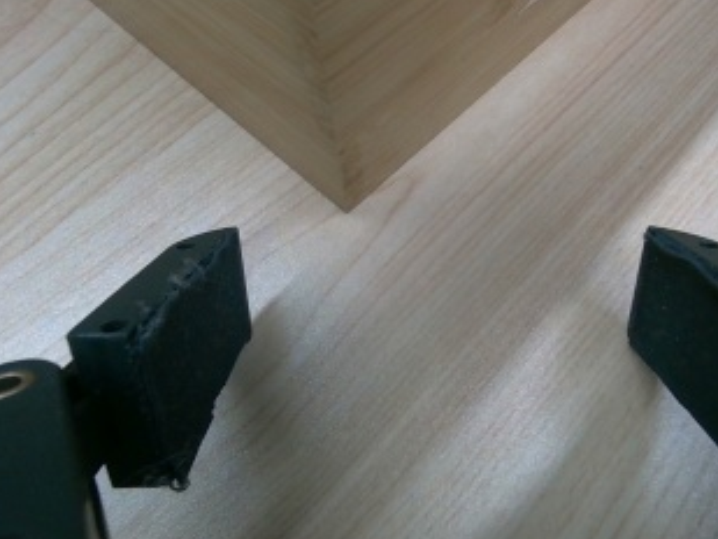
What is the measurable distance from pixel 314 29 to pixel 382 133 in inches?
1.29

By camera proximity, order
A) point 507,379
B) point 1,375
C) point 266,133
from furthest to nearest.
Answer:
point 266,133 > point 507,379 > point 1,375

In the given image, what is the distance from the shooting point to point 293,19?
0.236ft

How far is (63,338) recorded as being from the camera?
0.105 metres

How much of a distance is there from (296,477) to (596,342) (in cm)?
6.2

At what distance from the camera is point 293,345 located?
0.329ft

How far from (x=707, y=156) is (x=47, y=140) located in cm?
15.8

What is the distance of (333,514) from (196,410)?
3.0cm

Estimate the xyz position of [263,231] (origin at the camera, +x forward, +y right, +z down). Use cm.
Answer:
(11.2, -2.0, -0.8)

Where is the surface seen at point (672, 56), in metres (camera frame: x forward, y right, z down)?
(0.126, 0.084, -0.057)

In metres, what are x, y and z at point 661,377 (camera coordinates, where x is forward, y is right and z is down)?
(0.085, 0.054, 0.019)

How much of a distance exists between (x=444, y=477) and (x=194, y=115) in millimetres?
101

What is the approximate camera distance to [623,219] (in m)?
0.107

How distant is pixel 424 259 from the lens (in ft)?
0.347

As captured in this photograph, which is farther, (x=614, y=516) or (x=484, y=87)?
(x=484, y=87)

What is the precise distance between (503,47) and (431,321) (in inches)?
2.66

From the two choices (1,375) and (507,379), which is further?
(507,379)

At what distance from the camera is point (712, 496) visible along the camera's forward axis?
82 millimetres

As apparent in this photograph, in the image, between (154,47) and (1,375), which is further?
(154,47)

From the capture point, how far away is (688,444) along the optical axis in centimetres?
8.6

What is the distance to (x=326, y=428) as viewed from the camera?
0.093 metres

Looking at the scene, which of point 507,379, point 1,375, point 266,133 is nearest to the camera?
point 1,375

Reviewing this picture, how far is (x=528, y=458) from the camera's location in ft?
0.287
